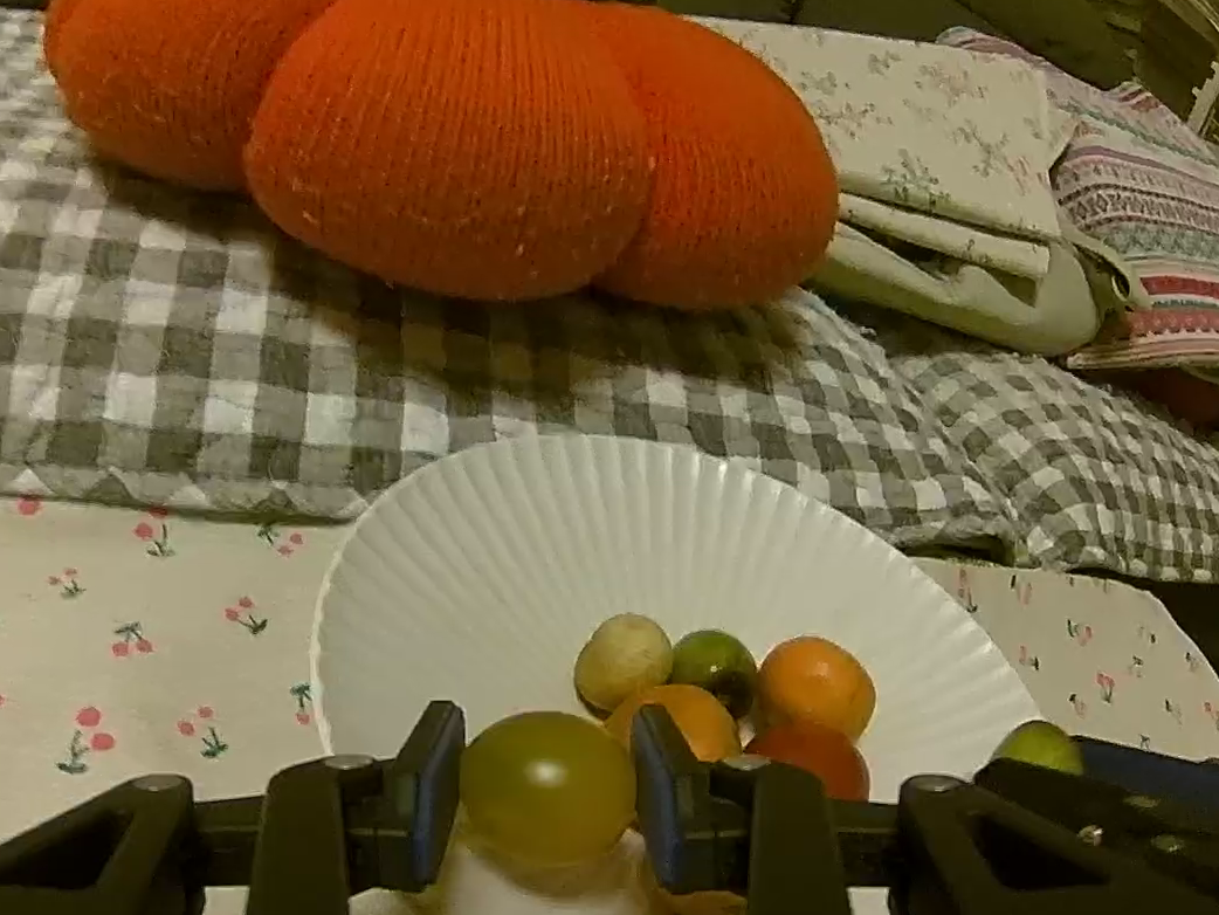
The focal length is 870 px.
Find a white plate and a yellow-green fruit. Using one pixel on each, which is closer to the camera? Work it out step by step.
White plate: at (473, 584), depth ≈ 23.3 cm
Yellow-green fruit: at (550, 791), depth ≈ 14.5 cm
Compare the depths: 14.5 < 23.3
Closer to the camera: yellow-green fruit
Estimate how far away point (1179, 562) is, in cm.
45.1
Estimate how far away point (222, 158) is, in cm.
24.7
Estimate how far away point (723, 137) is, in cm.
28.4
